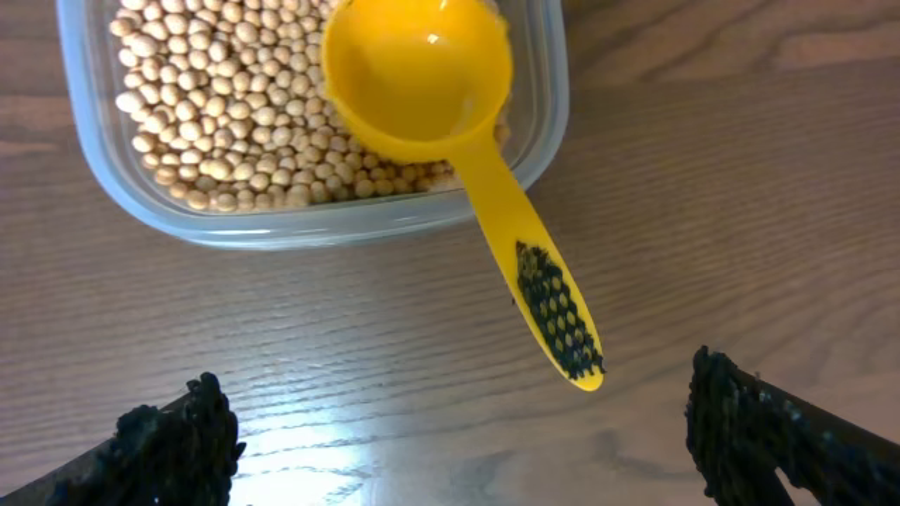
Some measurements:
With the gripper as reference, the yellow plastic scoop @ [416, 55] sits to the left.
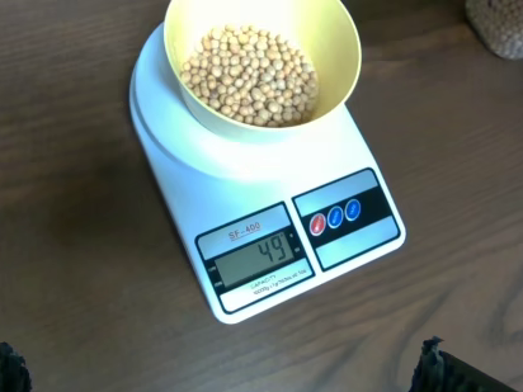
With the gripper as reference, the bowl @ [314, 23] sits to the right.
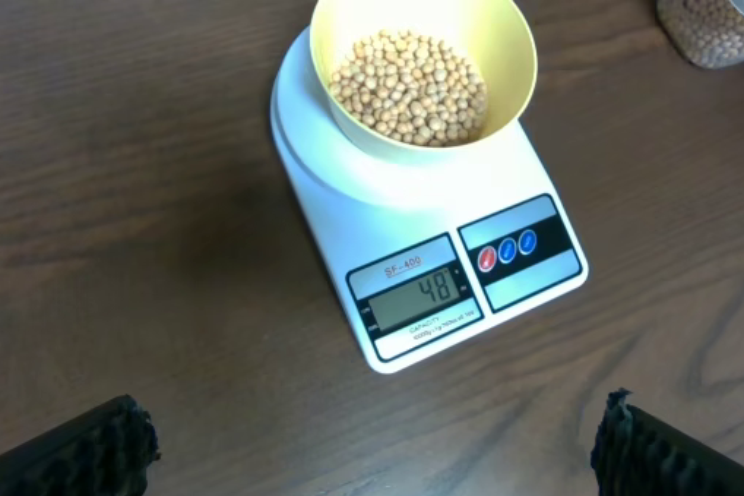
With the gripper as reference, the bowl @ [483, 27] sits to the right.
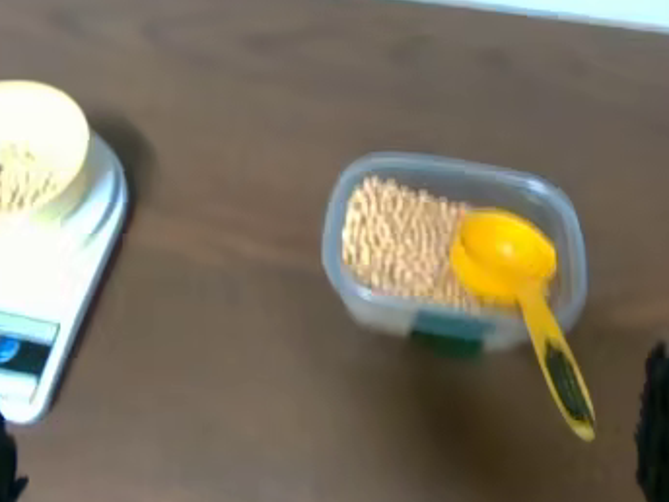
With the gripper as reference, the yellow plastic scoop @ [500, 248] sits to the right.
